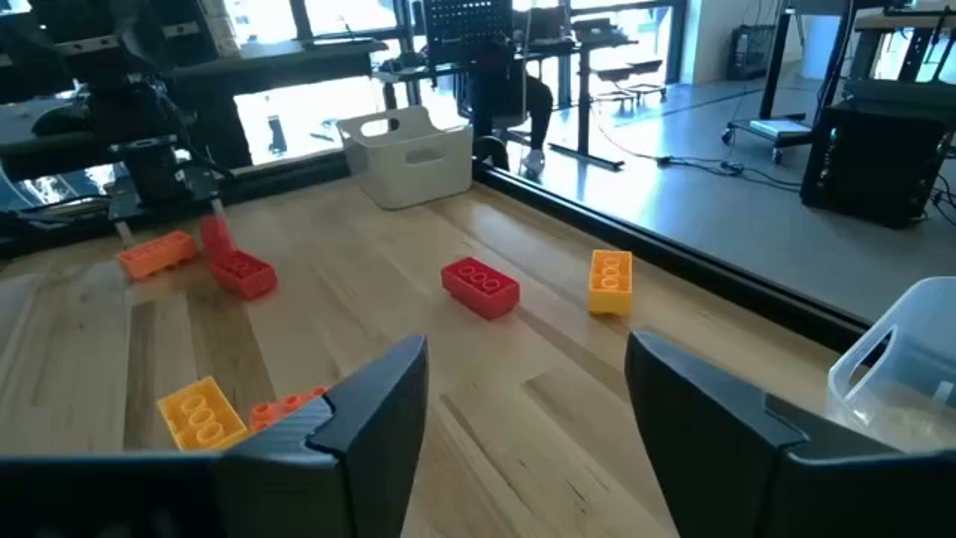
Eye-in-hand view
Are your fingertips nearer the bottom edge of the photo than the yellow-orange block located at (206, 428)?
Nope.
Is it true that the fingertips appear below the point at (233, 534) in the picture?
Nope.
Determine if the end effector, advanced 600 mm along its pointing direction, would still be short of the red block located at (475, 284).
nope
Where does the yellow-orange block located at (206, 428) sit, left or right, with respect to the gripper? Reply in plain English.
Left, I think.
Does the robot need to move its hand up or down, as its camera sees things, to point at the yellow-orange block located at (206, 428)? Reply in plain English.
Move the hand down.
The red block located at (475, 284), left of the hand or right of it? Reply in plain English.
My answer: left.
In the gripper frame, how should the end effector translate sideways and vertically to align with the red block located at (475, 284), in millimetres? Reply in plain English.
It's 20 mm left and 88 mm down.
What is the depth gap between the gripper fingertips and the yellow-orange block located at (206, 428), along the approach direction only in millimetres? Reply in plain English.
127 mm.
